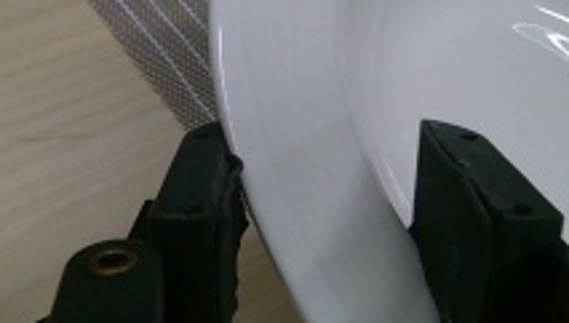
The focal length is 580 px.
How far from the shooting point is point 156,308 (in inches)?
2.50

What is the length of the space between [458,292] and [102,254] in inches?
1.92

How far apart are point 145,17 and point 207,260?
0.196 m

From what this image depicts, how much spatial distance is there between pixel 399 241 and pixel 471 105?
3.16 inches

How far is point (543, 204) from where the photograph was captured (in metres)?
0.075

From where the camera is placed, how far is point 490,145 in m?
0.090

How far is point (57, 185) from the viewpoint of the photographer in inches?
7.70

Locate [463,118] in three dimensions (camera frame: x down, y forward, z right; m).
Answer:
(-0.012, 0.160, 0.049)

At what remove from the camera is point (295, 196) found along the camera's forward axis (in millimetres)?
94

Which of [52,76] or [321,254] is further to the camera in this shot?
[52,76]

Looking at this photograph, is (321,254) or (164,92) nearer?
(321,254)

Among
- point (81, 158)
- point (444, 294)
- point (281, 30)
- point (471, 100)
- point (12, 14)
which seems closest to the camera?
point (444, 294)

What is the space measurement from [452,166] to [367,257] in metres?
0.020

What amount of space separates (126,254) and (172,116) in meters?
0.159

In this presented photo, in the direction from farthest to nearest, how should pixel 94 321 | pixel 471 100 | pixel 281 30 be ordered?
1. pixel 471 100
2. pixel 281 30
3. pixel 94 321

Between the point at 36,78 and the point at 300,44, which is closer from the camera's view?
the point at 300,44

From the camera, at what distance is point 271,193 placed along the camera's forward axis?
9.2cm

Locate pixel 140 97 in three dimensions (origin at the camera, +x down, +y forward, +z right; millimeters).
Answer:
(-25, 226, -56)

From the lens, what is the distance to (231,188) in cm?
8.6

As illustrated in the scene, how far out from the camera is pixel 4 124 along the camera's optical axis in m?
0.201

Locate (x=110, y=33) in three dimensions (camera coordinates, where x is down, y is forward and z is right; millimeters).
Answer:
(-53, 239, -72)

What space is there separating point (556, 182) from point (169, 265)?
12.7 cm

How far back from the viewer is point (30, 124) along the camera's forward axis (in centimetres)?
20.5
